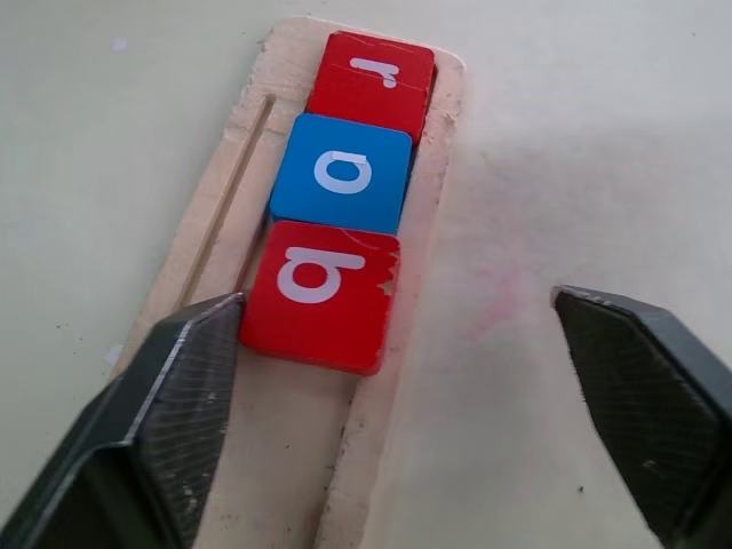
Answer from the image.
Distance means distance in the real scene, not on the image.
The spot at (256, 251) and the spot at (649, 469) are 9.1 centimetres apart.
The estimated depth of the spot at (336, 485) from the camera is 9.2 centimetres.
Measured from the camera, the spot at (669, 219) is 12.3 centimetres away.
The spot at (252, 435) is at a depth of 9.5 centimetres.
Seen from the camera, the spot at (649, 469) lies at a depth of 7.0 centimetres.
